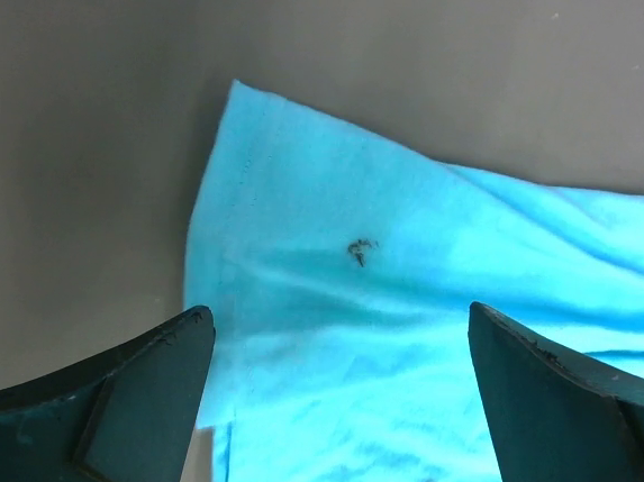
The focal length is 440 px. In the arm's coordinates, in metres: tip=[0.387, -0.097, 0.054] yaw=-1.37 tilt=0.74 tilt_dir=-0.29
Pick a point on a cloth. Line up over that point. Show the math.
Cloth: pixel (344, 249)
Spot straight below the gripper: (317, 297)
Gap right in the picture ≈ 0.014 m
Gap up in the picture ≈ 0.017 m
Picture right, in the arm's axes = (cos(yaw), sin(yaw)) = (cos(-1.37), sin(-1.37)) = (0.199, -0.980)
Picture up, in the arm's axes = (-sin(yaw), cos(yaw)) = (0.980, 0.199)
Move = gap right × picture right + gap up × picture up = 0.014 × (0.199, -0.980) + 0.017 × (0.980, 0.199) = (0.019, -0.010) m
Target = tip + move = (0.387, -0.097) + (0.019, -0.010) = (0.406, -0.107) m
Distance to move = √(0.019² + (-0.010)²) = 0.021 m
Lined up before moving (within 0.02 m)? 0.021 ≥ 0.02, so no
